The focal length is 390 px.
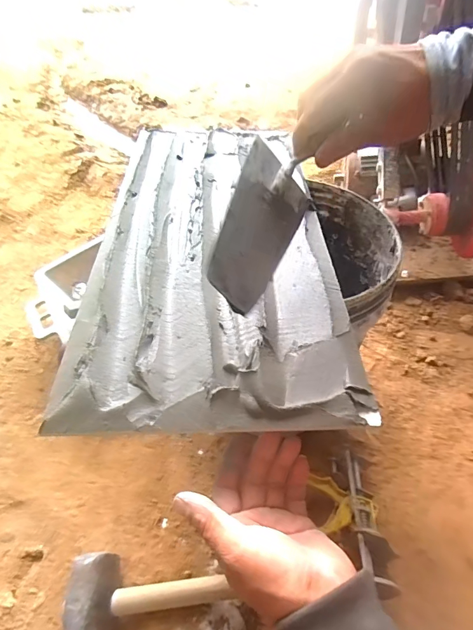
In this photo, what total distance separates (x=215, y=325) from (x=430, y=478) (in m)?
0.514

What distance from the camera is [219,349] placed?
36.0 centimetres

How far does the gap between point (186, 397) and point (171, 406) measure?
0.048 ft

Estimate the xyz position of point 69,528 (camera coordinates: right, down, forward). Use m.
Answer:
(-0.263, 0.337, 0.619)

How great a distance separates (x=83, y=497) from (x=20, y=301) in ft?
2.176

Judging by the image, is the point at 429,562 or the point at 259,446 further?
the point at 429,562

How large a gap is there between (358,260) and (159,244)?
327 millimetres

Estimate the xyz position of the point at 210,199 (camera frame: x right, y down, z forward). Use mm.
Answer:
(-37, -162, 550)

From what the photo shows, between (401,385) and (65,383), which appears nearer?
(65,383)

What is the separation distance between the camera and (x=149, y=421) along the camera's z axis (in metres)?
0.312

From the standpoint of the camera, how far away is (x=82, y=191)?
158.2 centimetres

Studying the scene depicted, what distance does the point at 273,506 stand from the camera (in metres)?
0.331

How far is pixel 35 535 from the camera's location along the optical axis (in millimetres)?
623

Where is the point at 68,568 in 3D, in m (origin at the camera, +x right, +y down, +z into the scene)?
(-0.246, 0.372, 0.575)

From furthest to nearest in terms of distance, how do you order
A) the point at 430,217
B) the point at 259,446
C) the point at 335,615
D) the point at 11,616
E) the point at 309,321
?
the point at 430,217 > the point at 11,616 > the point at 309,321 > the point at 259,446 > the point at 335,615

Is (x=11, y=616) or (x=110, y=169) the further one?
(x=110, y=169)

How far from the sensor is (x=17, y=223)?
143.8 centimetres

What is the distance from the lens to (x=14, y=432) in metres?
0.768

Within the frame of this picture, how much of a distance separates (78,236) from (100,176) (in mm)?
418

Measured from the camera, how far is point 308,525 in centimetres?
32.6

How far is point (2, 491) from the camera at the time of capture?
0.686 meters

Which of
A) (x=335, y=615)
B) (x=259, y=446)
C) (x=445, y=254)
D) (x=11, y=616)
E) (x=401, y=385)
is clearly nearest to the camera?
(x=335, y=615)

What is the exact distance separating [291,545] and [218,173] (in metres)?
0.506
